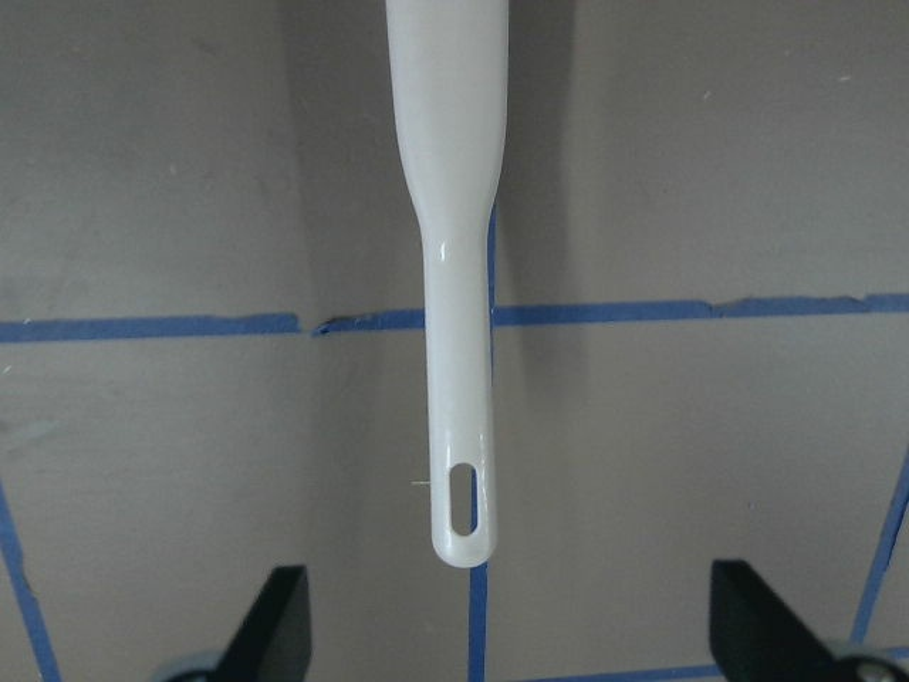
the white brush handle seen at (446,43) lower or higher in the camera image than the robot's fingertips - Higher.
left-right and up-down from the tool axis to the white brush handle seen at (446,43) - Left: 1.6cm / up: 14.7cm.
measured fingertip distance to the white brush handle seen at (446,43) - 15.9cm.
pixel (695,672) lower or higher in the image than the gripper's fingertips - Lower.
